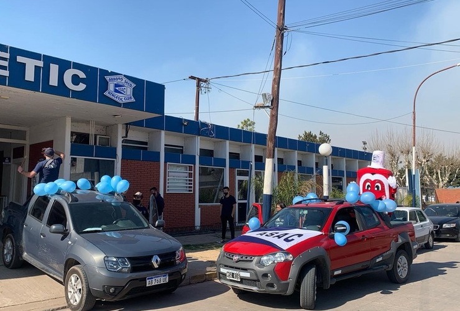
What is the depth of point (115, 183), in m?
8.508
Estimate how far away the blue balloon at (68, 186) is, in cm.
762.5
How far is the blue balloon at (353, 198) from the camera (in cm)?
787.5
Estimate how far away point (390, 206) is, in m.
8.531
